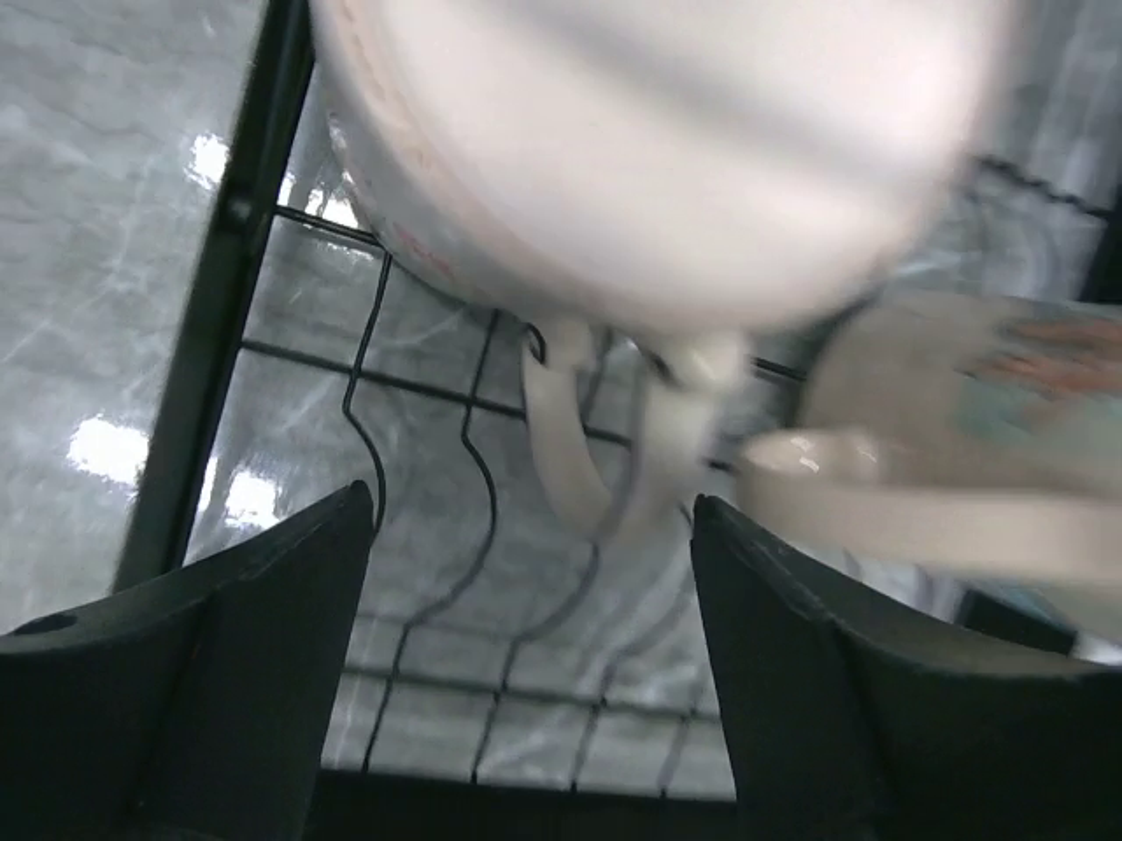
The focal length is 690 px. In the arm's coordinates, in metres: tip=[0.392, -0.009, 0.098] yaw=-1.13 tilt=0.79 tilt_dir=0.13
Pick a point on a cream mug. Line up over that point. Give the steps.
Cream mug: pixel (952, 447)
Where the gripper would land: (470, 443)
Gap right in the image ≈ 0.108 m
Gap up in the image ≈ 0.010 m
Image right, in the arm's axes = (cos(yaw), sin(yaw)) = (cos(-1.13), sin(-1.13)) = (0.427, -0.904)
Image up, in the arm's axes = (-sin(yaw), cos(yaw)) = (0.904, 0.427)
Move = gap right × image right + gap up × image up = 0.108 × (0.427, -0.904) + 0.010 × (0.904, 0.427) = (0.055, -0.093) m
Target = tip + move = (0.392, -0.009) + (0.055, -0.093) = (0.447, -0.102) m
Distance to move = √(0.055² + (-0.093)²) = 0.108 m
Lined up to begin with (within 0.02 m)? 0.108 ≥ 0.02, so no
